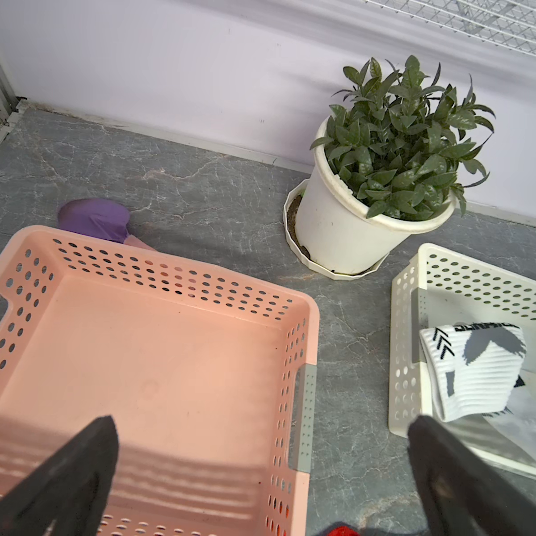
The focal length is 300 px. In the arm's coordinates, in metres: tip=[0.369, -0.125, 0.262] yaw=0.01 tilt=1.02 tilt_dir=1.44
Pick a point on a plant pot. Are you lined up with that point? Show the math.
Plant pot: pixel (346, 242)
Spot straight below the gripper: (203, 447)
Error right in the picture ≈ 0.145 m
Error up in the picture ≈ 0.196 m
Picture right, in the arm's axes = (cos(yaw), sin(yaw)) = (cos(0.01), sin(0.01)) = (1.000, 0.010)
Picture up, in the arm's axes = (-sin(yaw), cos(yaw)) = (-0.010, 1.000)
Move = error right · picture right + error up · picture up = 0.145 · (1.000, 0.010) + 0.196 · (-0.010, 1.000) = (0.143, 0.197) m
Goal = tip + move = (0.369, -0.125) + (0.143, 0.197) = (0.512, 0.072) m
Length of the move = √(0.143² + 0.197²) = 0.243 m
Lined up (within 0.02 m)? 0.243 ≥ 0.02, so no
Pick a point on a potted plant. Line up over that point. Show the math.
Potted plant: pixel (385, 188)
Spot straight below the gripper: (203, 447)
Error right in the picture ≈ 0.150 m
Error up in the picture ≈ 0.207 m
Picture right, in the arm's axes = (cos(yaw), sin(yaw)) = (cos(0.01), sin(0.01)) = (1.000, 0.010)
Picture up, in the arm's axes = (-sin(yaw), cos(yaw)) = (-0.010, 1.000)
Move = error right · picture right + error up · picture up = 0.150 · (1.000, 0.010) + 0.207 · (-0.010, 1.000) = (0.148, 0.208) m
Goal = tip + move = (0.369, -0.125) + (0.148, 0.208) = (0.517, 0.083) m
Length of the move = √(0.148² + 0.208²) = 0.255 m
Lined up before moving (within 0.02 m)? 0.255 ≥ 0.02, so no
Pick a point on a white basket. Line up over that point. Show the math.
White basket: pixel (468, 291)
Spot straight below the gripper: (203, 447)
Error right in the picture ≈ 0.355 m
Error up in the picture ≈ 0.179 m
Picture right, in the arm's axes = (cos(yaw), sin(yaw)) = (cos(0.01), sin(0.01)) = (1.000, 0.010)
Picture up, in the arm's axes = (-sin(yaw), cos(yaw)) = (-0.010, 1.000)
Move = error right · picture right + error up · picture up = 0.355 · (1.000, 0.010) + 0.179 · (-0.010, 1.000) = (0.353, 0.183) m
Goal = tip + move = (0.369, -0.125) + (0.353, 0.183) = (0.722, 0.058) m
Length of the move = √(0.353² + 0.183²) = 0.398 m
Lined up before moving (within 0.02 m)? 0.398 ≥ 0.02, so no
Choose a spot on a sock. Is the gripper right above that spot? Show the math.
Sock: pixel (474, 356)
Spot straight below the gripper: (203, 447)
Error right in the picture ≈ 0.277 m
Error up in the picture ≈ 0.079 m
Picture right, in the arm's axes = (cos(yaw), sin(yaw)) = (cos(0.01), sin(0.01)) = (1.000, 0.010)
Picture up, in the arm's axes = (-sin(yaw), cos(yaw)) = (-0.010, 1.000)
Move = error right · picture right + error up · picture up = 0.277 · (1.000, 0.010) + 0.079 · (-0.010, 1.000) = (0.276, 0.082) m
Goal = tip + move = (0.369, -0.125) + (0.276, 0.082) = (0.645, -0.043) m
Length of the move = √(0.276² + 0.082²) = 0.288 m
Lined up (within 0.02 m)? 0.288 ≥ 0.02, so no
